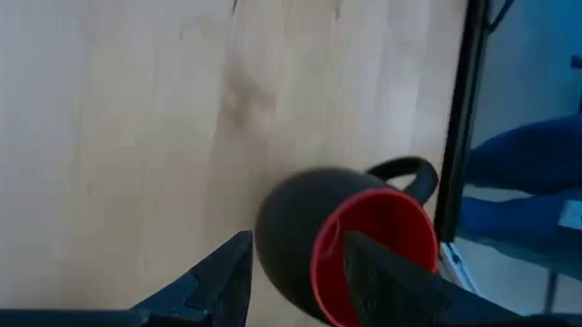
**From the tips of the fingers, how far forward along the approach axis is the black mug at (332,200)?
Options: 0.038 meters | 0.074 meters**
0.074 meters

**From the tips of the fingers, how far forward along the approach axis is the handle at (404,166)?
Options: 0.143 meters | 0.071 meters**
0.143 meters

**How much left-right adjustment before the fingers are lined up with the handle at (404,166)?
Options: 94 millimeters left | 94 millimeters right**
94 millimeters right

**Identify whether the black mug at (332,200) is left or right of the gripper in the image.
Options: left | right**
right

